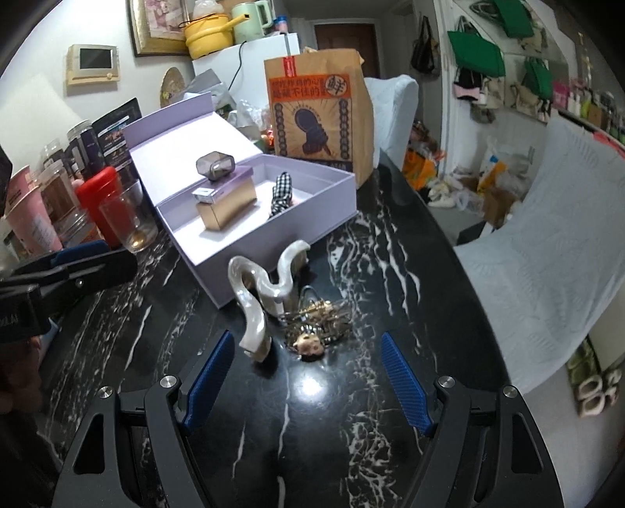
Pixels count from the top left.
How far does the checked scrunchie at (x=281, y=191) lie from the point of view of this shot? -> ~27.7 centimeters
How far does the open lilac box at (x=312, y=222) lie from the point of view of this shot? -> ~27.2 centimeters
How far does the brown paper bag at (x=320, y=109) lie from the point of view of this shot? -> ~30.8 centimeters
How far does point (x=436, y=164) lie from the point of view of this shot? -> ~164.7 centimeters
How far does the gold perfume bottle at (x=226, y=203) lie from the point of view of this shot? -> ~33.2 centimeters
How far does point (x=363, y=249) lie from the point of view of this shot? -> ~27.0 centimeters
